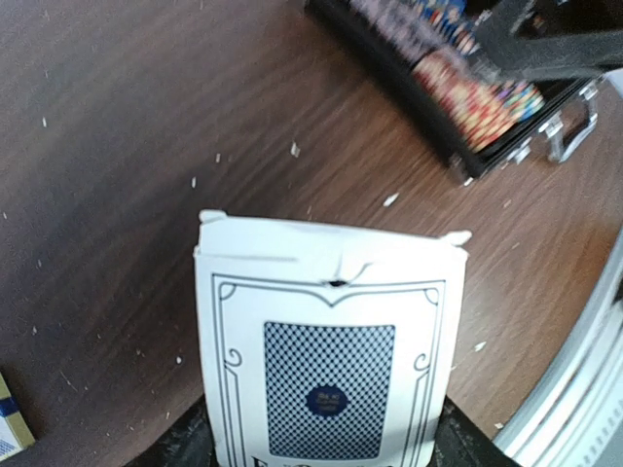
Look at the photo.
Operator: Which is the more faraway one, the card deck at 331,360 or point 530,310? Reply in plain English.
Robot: Measured from the camera, the farther of the card deck at 331,360 and point 530,310 is point 530,310.
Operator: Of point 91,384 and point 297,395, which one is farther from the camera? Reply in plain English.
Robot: Ranking point 297,395 and point 91,384 by depth, the farther comes out as point 91,384.
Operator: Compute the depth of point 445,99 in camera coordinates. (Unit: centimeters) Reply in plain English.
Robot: Looking through the camera, point 445,99 is about 18.3 centimetres away.
